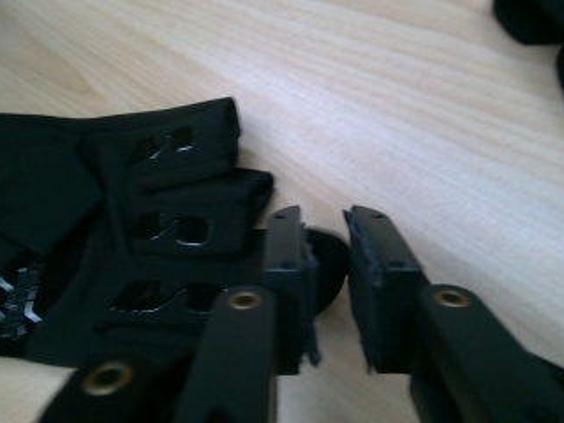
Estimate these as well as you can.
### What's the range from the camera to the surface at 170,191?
Estimated at 14.0cm.

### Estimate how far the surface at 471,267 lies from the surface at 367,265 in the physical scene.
~6.3cm

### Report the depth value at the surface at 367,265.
Roughly 7.8cm.

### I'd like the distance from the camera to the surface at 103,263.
I'd estimate 13.9cm.

